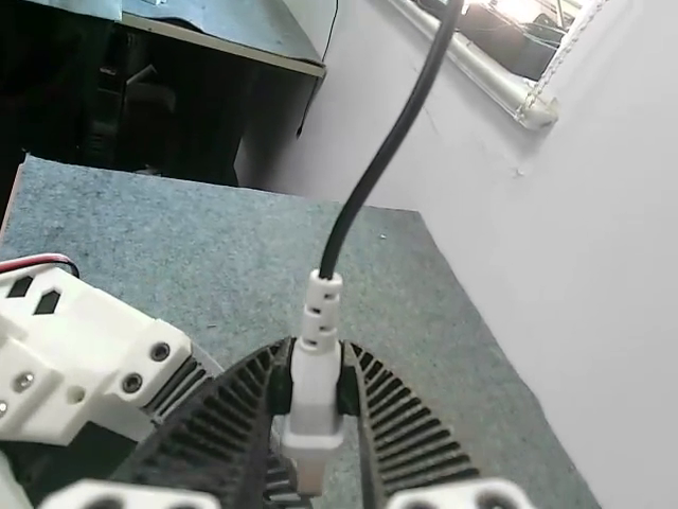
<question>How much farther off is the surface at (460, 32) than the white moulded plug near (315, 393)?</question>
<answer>~69.2 centimetres.</answer>
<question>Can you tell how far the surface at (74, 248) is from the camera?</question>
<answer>~50.8 centimetres.</answer>
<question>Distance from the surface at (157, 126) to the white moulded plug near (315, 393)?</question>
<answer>~155.5 centimetres.</answer>
